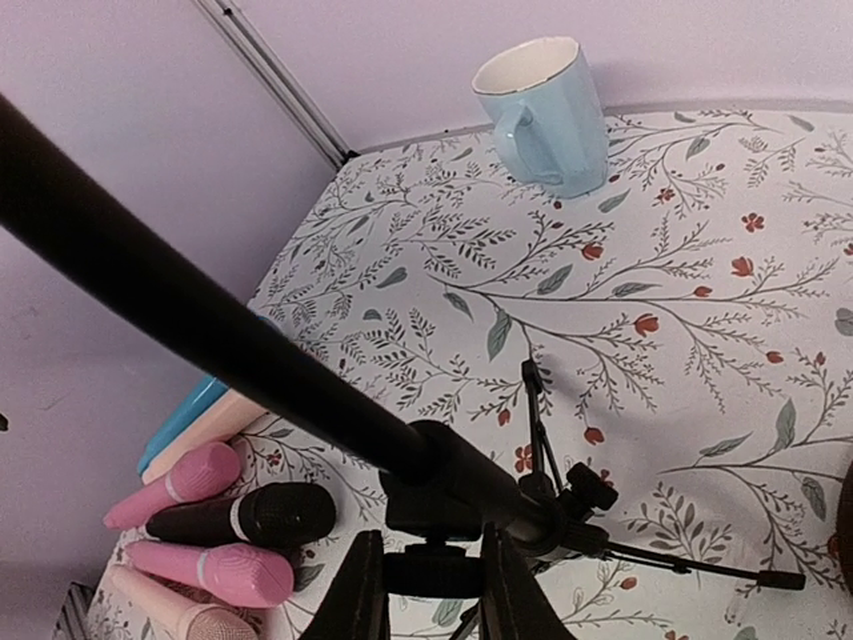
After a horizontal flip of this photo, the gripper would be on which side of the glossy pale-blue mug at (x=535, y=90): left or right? Right
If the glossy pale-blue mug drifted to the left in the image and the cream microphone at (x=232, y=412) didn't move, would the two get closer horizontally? Yes
